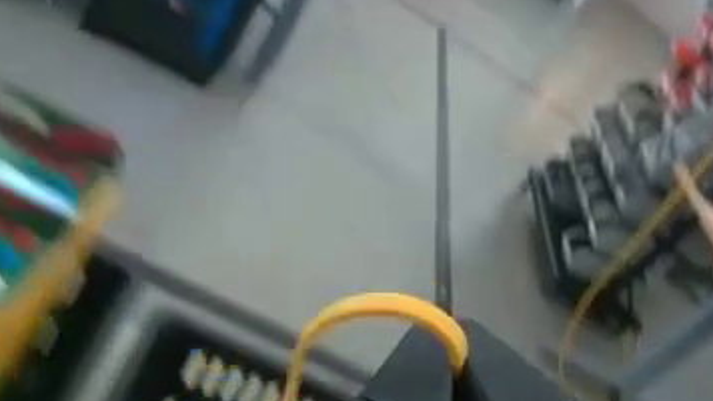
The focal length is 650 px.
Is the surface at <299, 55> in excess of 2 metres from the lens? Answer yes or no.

Yes.

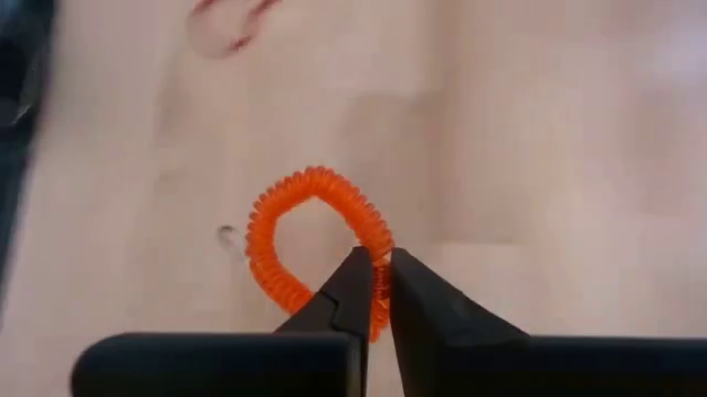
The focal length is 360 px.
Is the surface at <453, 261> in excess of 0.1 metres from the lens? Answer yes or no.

Yes.

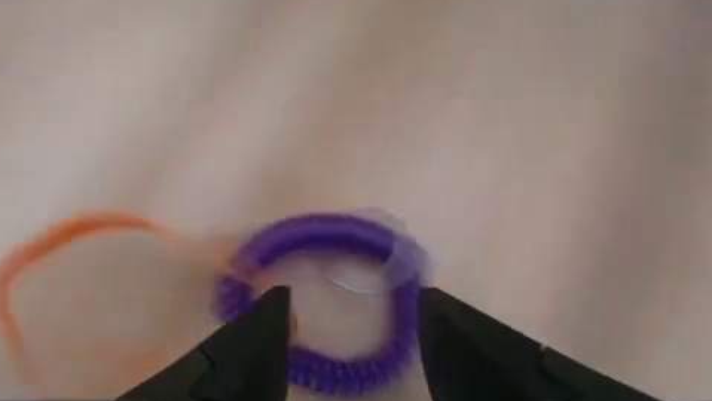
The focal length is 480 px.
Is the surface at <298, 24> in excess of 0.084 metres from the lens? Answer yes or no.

Yes.

